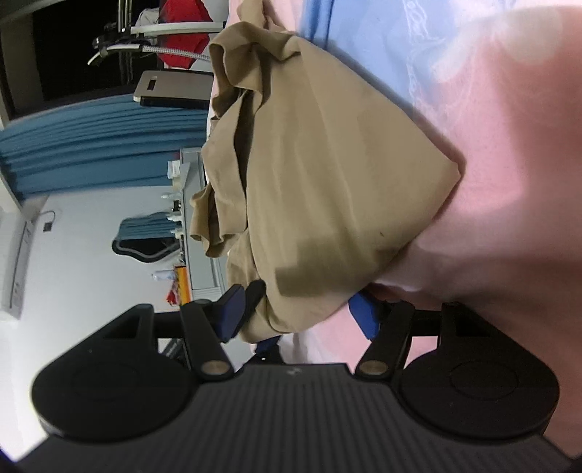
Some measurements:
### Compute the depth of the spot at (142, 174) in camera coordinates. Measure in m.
It's about 1.86m away.

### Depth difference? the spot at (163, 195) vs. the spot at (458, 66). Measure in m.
By about 1.72m.

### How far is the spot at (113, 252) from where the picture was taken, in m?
Roughly 1.57m from the viewpoint.

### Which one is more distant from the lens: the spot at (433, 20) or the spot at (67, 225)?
That would be the spot at (67, 225).

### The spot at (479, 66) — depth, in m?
I'd estimate 0.07m.

